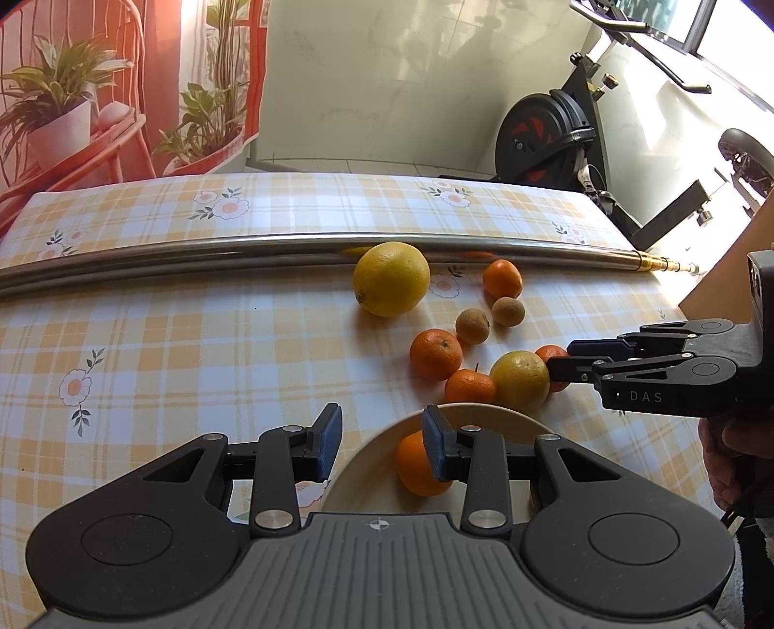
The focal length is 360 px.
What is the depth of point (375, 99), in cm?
118.4
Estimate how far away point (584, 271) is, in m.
0.399
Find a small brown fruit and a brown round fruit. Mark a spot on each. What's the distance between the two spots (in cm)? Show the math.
Small brown fruit: at (509, 311), depth ≈ 29.8 cm
Brown round fruit: at (471, 326), depth ≈ 27.8 cm
Difference in the image plane ≈ 4.1 cm
Depth difference = 29.8 - 27.8 = 2.0 cm
Distance = sqrt(difference in the image plane^2 + depth difference^2) = sqrt(4.1^2 + 2.0^2) = 4.6 cm
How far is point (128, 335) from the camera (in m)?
0.230
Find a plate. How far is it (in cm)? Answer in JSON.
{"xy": [369, 486], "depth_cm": 19.6}
